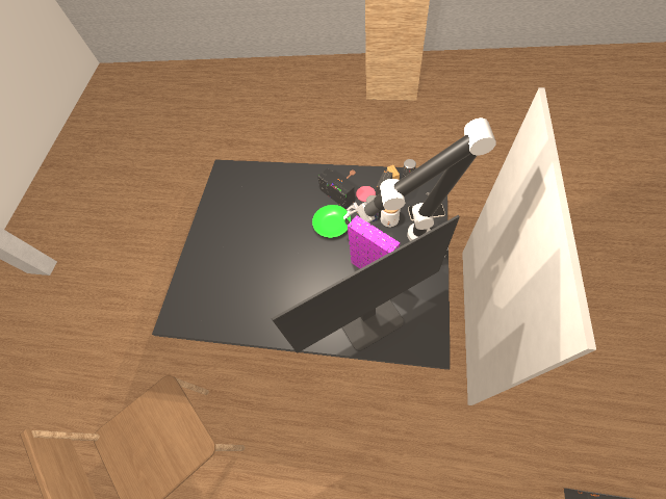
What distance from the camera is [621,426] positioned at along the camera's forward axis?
1.906m

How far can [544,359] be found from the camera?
1.132 metres

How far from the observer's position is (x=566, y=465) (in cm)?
184.9

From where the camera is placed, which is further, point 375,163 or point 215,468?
point 375,163

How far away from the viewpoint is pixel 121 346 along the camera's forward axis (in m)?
2.352

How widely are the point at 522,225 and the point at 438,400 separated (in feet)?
3.719

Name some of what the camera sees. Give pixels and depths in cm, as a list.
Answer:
- monitor (366, 294): 117.8 cm
- box (336, 188): 163.1 cm
- bowl (330, 220): 167.3 cm

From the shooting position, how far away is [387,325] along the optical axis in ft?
4.644

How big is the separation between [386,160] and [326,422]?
1.902m

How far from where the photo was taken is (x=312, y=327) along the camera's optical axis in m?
1.164

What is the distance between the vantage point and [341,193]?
1615 mm

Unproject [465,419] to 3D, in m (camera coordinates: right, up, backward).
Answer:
(0.709, -0.910, -1.985)

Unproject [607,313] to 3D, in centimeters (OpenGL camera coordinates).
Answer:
(161.3, -37.6, -218.3)

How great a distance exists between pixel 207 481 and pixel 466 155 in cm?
202.4

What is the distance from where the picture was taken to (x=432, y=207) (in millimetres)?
1373

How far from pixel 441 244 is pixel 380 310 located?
16.01 inches

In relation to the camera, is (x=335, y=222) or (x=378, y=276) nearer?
(x=378, y=276)
